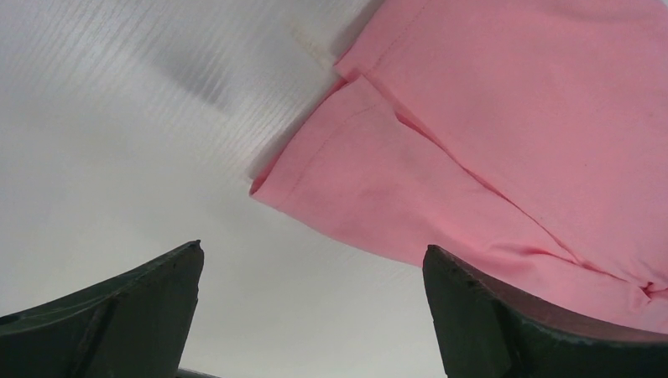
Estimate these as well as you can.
**Question:** does pixel [660, 258] exceed 6 in in distance from the camera
**Answer:** yes

**Question:** Estimate depth: pixel [47, 254]. Answer in inches.
**Answer:** 8.8 in

**Question:** Determine whether pixel [106, 33] is positioned farther from the camera than pixel [177, 225].
**Answer:** no

